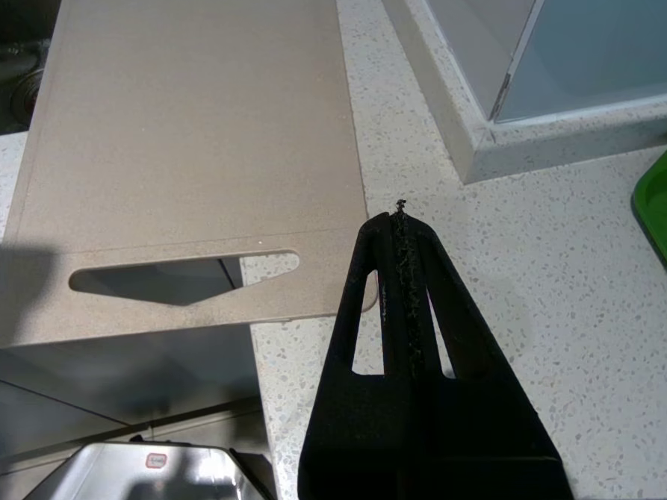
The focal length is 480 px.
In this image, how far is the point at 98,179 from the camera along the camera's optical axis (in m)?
0.35

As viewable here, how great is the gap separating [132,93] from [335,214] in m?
0.20

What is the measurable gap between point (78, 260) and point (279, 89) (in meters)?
0.20

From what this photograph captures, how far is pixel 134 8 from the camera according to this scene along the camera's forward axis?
0.43 metres

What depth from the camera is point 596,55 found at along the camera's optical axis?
0.930ft

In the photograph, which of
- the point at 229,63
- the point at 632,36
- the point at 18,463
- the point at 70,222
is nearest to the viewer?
the point at 632,36

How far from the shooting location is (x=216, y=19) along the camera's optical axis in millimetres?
428

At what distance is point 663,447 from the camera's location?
0.27 m

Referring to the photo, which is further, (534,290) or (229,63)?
(229,63)

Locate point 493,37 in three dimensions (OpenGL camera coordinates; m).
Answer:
(0.097, 0.129, -0.288)

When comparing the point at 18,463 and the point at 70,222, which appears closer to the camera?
the point at 70,222

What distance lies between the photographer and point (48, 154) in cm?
36.6

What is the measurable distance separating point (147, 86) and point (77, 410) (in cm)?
66.2

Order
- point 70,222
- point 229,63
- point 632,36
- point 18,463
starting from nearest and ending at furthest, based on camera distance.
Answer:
point 632,36
point 70,222
point 229,63
point 18,463

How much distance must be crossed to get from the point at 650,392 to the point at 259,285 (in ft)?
0.83

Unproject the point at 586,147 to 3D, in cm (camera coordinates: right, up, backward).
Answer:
(18.7, 7.6, -34.8)

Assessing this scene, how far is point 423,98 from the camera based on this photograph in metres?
0.39

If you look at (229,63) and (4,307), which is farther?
(229,63)

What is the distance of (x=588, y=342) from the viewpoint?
301mm

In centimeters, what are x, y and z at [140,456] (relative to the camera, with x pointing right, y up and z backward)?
(-32.6, -34.8, -82.1)

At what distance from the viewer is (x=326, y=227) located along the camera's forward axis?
0.34 metres

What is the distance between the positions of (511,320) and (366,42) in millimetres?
266

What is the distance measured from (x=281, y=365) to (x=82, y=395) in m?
0.61
